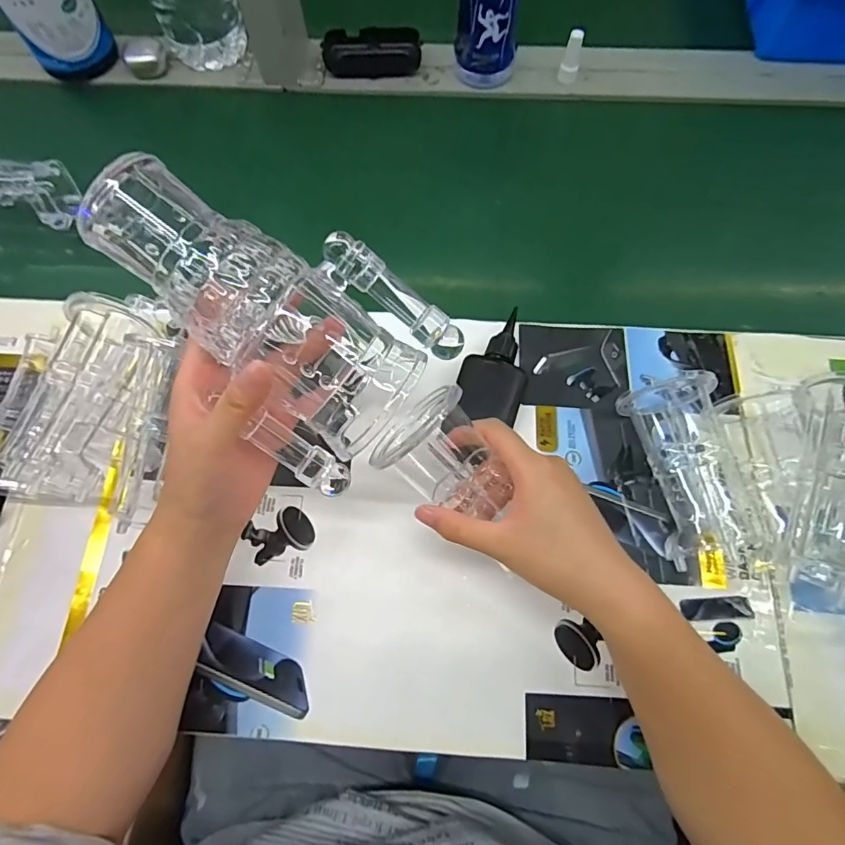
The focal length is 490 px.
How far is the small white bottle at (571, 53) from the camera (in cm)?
54.6
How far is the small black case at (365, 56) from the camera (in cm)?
57.0
